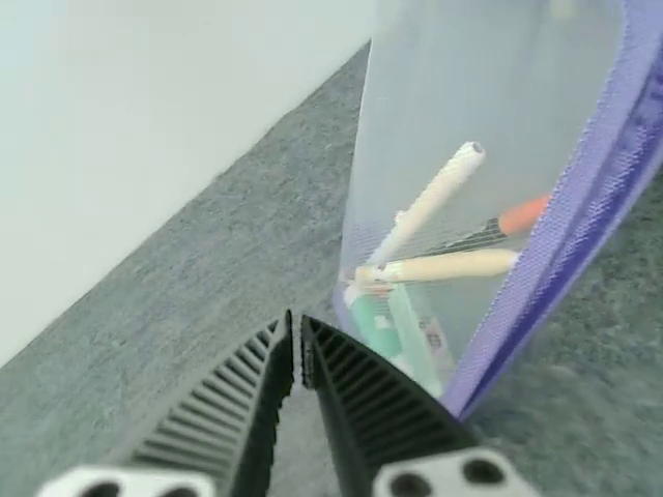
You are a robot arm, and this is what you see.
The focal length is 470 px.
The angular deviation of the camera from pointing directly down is 49°.
